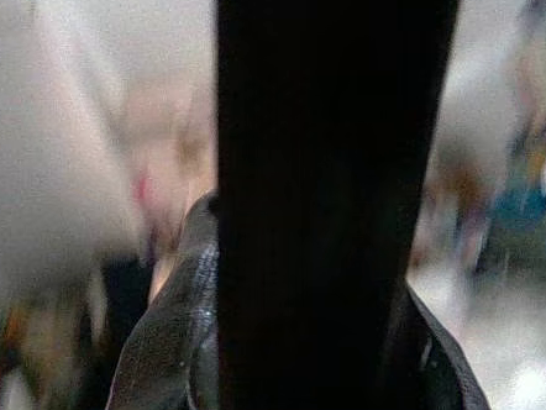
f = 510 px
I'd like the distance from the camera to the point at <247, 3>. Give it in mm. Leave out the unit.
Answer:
51
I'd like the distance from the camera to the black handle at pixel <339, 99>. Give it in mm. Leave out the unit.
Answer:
54
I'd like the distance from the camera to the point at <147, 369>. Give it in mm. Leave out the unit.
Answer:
58
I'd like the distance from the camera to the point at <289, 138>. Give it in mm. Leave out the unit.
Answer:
54
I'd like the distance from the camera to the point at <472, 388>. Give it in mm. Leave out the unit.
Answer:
64
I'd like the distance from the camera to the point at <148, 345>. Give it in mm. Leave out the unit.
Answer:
61
